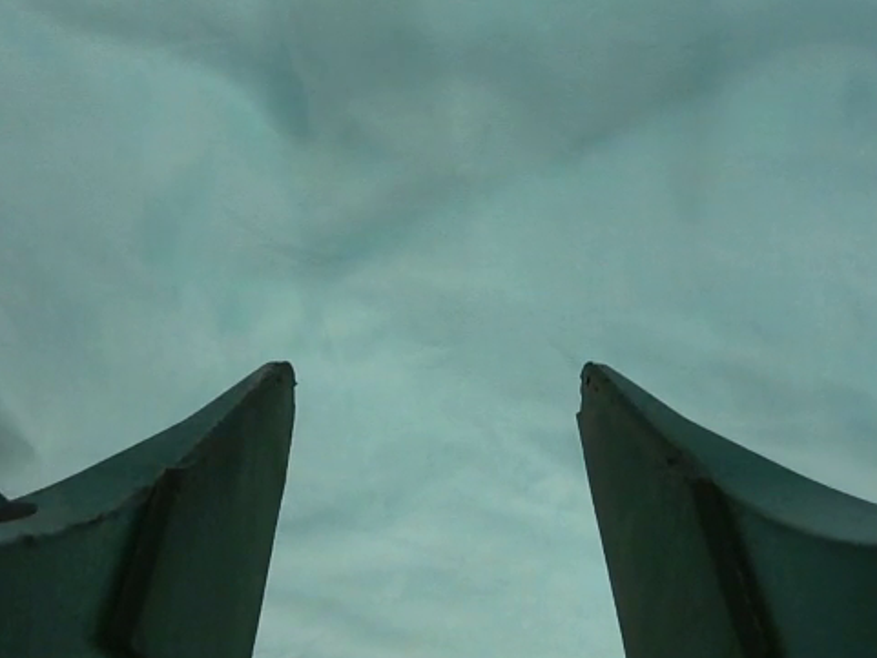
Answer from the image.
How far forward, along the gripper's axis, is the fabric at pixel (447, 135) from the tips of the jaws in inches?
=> About 3.8 in along the axis.
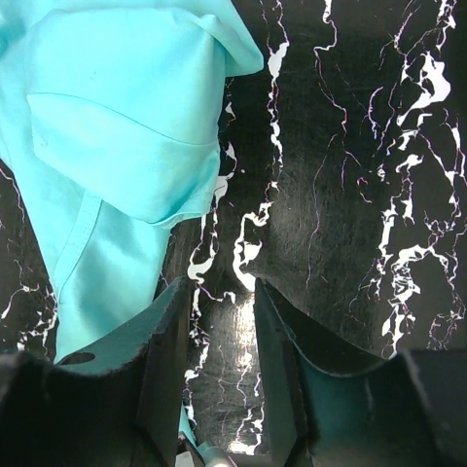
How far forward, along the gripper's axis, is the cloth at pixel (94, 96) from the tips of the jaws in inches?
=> About 6.0 in along the axis.
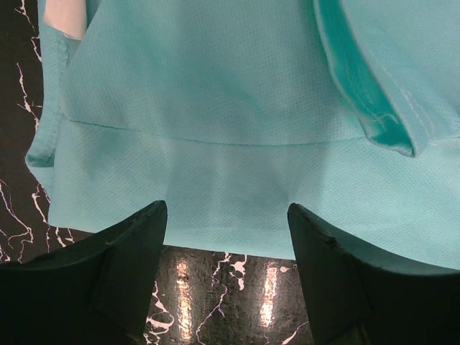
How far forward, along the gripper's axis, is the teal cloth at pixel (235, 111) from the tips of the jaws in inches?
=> About 1.6 in along the axis.
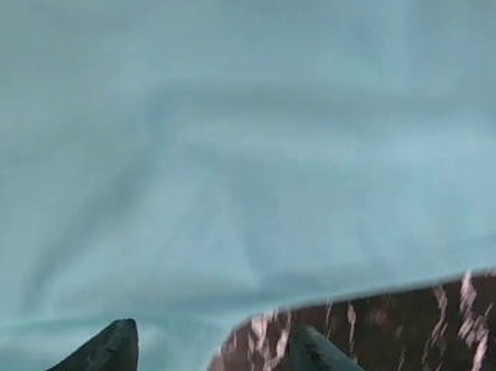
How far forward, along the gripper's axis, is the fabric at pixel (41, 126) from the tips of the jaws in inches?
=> About 4.9 in along the axis.
